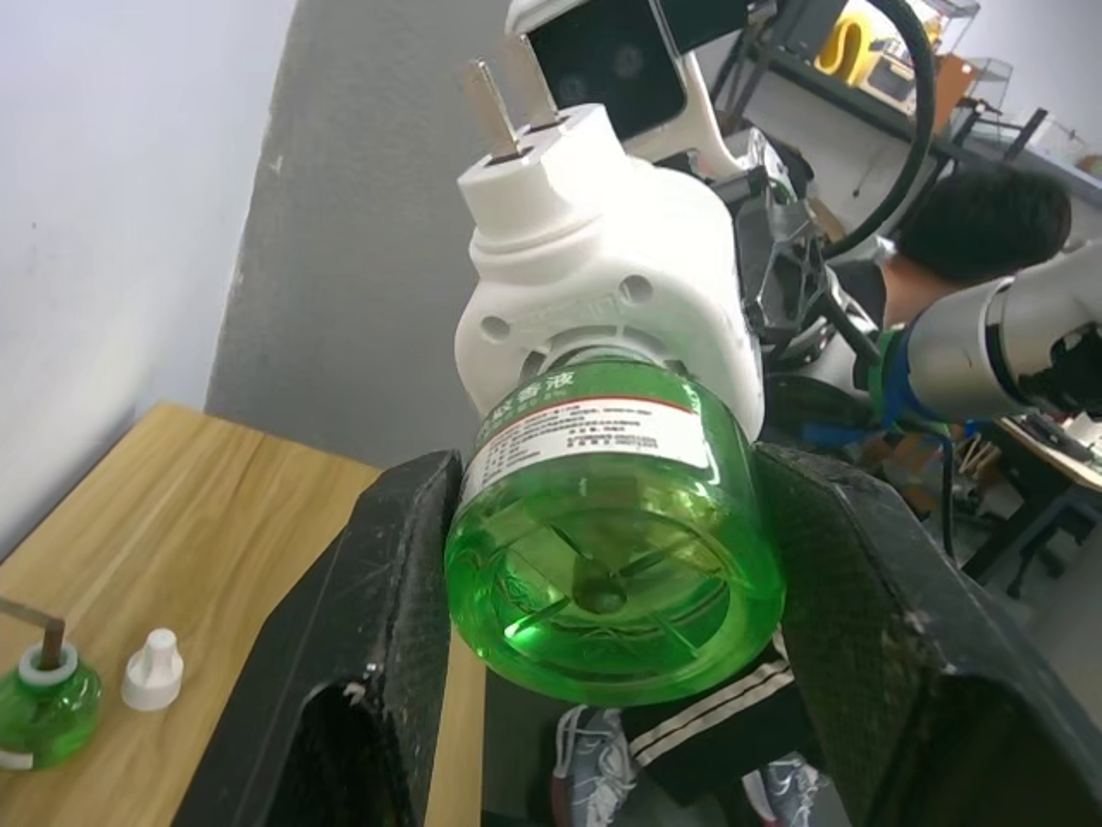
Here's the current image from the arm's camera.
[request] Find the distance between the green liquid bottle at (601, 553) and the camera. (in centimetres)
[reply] Depth: 8.5 centimetres.
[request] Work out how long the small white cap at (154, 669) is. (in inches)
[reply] Roughly 1.8 inches.
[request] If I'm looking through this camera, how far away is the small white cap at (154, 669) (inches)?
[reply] 13.4 inches.
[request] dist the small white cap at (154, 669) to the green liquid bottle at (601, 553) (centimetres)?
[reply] Roughly 34.6 centimetres in a straight line.
